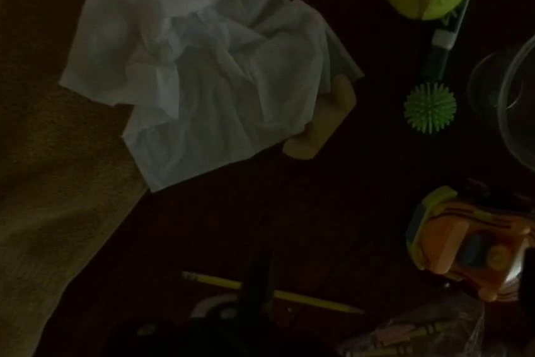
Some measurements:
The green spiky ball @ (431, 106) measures 3.8 cm across.
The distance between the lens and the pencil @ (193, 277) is 41.2 cm.
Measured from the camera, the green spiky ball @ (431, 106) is 35.3 cm away.
